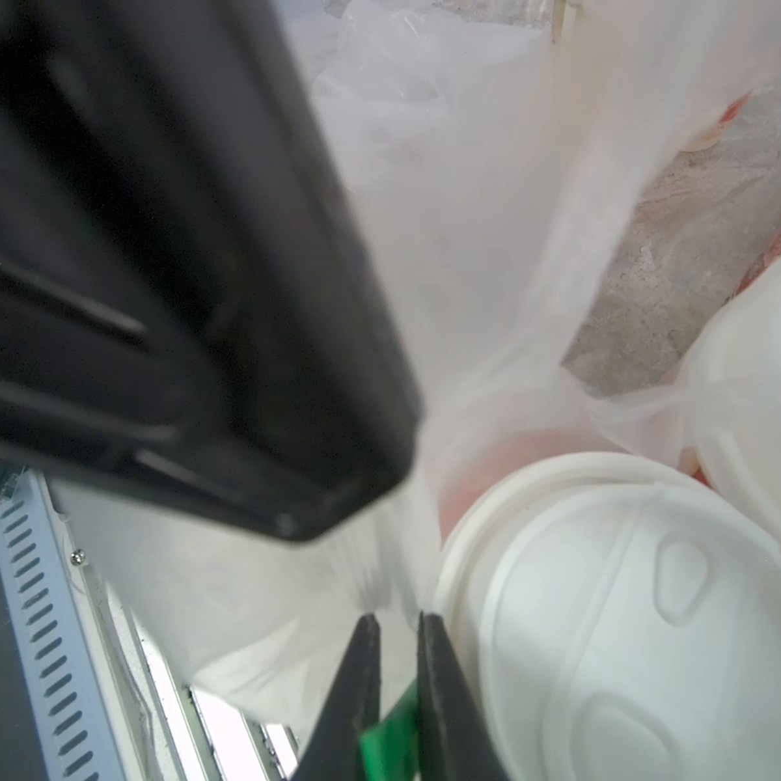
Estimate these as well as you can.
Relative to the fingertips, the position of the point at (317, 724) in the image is lower.
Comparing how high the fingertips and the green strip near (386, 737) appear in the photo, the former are higher.
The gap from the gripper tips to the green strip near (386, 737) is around 3 centimeters.
